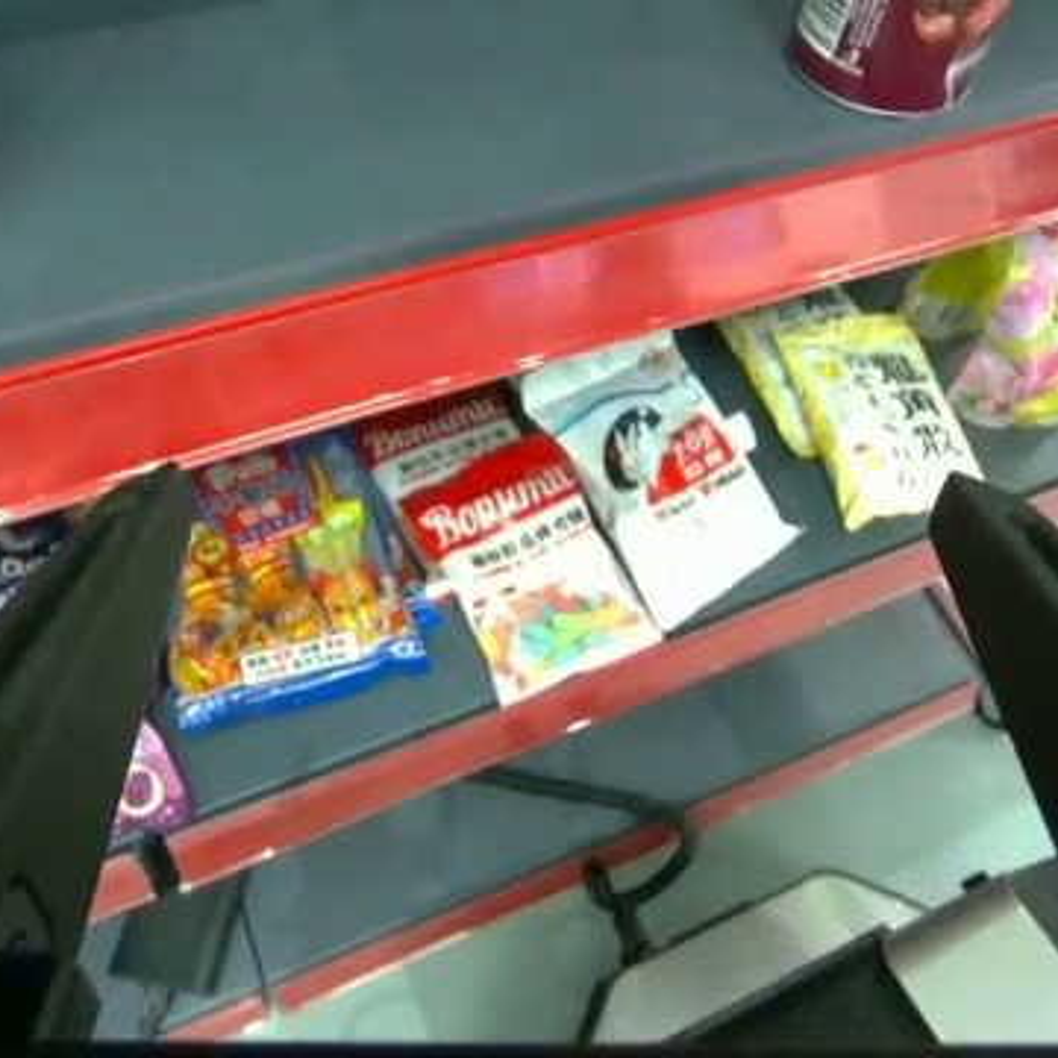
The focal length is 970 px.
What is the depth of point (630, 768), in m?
1.034
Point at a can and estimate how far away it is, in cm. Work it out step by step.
Position in the image: (886, 54)
Edges: (792, 58), (980, 58)
Apparent span = 980 - 792 = 188 px
Actual span ≈ 6.0 cm
Depth = focal length * actual span / apparent span = 970 * 6.0 / 188 = 31.0 cm
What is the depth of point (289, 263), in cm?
27.2
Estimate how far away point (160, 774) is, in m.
0.588
